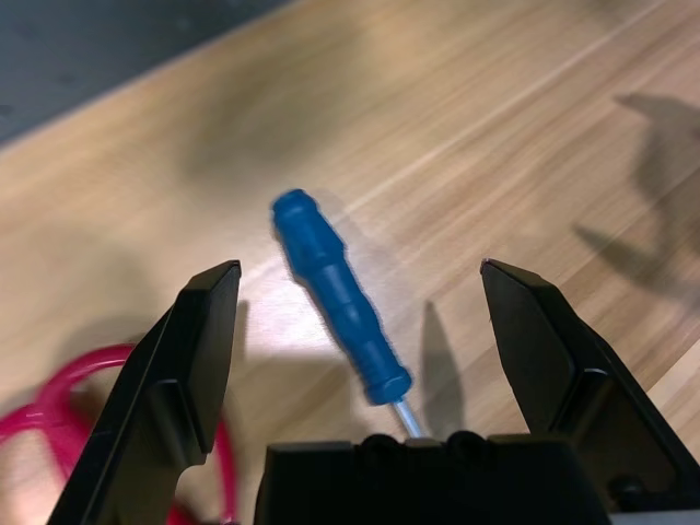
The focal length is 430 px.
So which is further, point 538,216 or the red scissors @ 48,409?
Point 538,216, I'd say.

Give me the depth of point 678,179.
19.9cm or so.

Is point 31,469 less than 8cm out from the lens? (yes/no)
no

Not the pixel distance, the real one: how far is the red scissors @ 48,409 from point 234,416?
That's roughly 6.0cm.

Depth estimate for point 142,319, please.
Close to 16.0cm.

